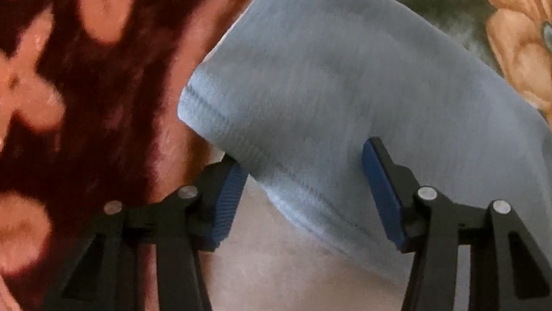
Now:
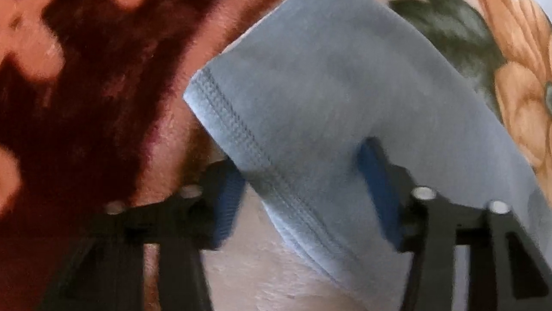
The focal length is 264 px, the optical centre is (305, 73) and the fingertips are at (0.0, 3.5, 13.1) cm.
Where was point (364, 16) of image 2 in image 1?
out of view
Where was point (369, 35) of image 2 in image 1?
[344, 15]
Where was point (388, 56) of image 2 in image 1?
[367, 33]
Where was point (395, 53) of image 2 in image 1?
[374, 28]
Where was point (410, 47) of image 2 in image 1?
[388, 19]
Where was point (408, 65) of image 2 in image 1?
[390, 38]
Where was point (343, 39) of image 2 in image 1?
[317, 26]
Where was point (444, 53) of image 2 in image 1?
[427, 16]
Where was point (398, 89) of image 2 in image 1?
[382, 65]
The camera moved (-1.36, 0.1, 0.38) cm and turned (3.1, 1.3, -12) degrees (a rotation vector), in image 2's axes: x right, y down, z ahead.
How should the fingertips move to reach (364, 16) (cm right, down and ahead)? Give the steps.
In image 1: out of view, so can't triangulate
Depth ≈ 14.8 cm
Right of the camera = (x − centre x) × depth / focal length = (364 − 305) × 14.8 / 264 = 3.3 cm
Down from the camera = (y − centre y) × depth / focal length = (16 − 73) × 14.8 / 264 = -3.2 cm
Offset = (right, down, depth) − fingertips = (3.3, -3.2, 14.8) − (0.0, 3.5, 13.1) = (3.3, -6.7, 1.7) cm
Would closing now pinch that exact spot? no
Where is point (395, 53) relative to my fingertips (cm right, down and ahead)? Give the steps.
In image 1: (374, 28)
Lens distortion: too large to triangulate
Depth ≈ 14.6 cm
Right of the camera ≈ 5.2 cm
Down from the camera ≈ -1.2 cm
Offset = (right, down, depth) − fingertips = (5.2, -1.2, 14.6) − (0.0, 3.5, 13.1) = (5.2, -4.7, 1.5) cm
Would closing now pinch that exact spot? no
